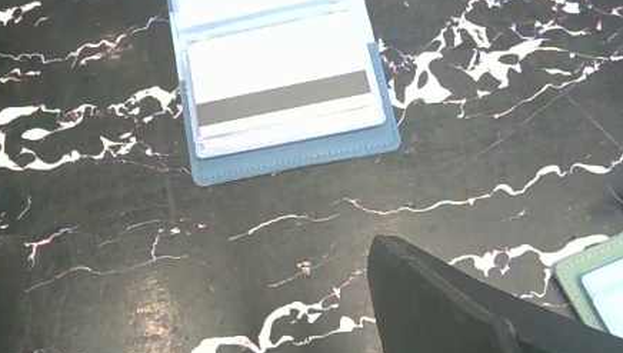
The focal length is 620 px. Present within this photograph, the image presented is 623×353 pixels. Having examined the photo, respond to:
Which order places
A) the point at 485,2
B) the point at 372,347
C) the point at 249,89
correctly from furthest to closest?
1. the point at 485,2
2. the point at 249,89
3. the point at 372,347

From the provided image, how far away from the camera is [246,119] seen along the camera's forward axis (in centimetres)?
30.6

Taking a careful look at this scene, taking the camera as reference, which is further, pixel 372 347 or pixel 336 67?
pixel 336 67

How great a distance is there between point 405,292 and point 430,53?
222 millimetres

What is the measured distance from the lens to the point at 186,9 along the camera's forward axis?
12.87 inches

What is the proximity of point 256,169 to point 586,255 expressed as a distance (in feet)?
0.502

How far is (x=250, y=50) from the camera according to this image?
1.042 feet

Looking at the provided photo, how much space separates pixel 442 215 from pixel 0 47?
0.843 ft

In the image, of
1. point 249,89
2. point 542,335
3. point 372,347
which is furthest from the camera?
point 249,89

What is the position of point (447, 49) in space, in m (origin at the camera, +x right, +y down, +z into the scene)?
(0.067, -0.064, 0.328)

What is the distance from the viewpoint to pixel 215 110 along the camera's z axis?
1.009 ft

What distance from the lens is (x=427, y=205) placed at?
0.308m

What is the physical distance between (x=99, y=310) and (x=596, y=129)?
0.254m

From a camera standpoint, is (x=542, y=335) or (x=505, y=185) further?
(x=505, y=185)

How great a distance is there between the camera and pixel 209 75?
1.030 feet

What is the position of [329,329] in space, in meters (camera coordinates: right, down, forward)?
(0.007, 0.071, 0.293)

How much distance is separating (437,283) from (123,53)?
26.5cm

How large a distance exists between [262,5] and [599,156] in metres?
0.177

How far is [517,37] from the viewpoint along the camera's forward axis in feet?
1.081

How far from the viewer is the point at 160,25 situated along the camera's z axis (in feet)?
1.092

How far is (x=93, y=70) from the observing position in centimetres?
32.7

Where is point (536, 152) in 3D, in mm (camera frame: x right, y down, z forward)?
(104, -12, 314)

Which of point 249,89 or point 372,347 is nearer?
point 372,347
